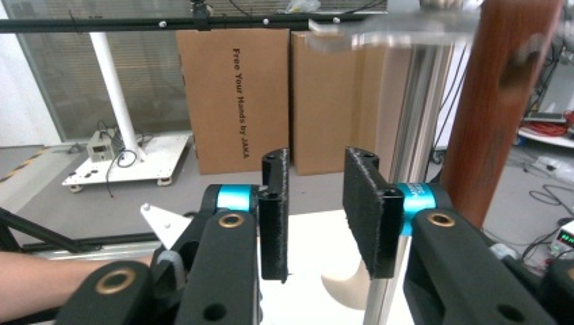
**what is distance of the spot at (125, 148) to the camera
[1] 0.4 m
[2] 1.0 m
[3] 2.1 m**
3

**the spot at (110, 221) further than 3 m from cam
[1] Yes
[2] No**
2

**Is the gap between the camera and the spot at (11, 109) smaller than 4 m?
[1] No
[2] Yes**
2

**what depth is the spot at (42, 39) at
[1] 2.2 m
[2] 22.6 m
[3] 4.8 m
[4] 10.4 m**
1

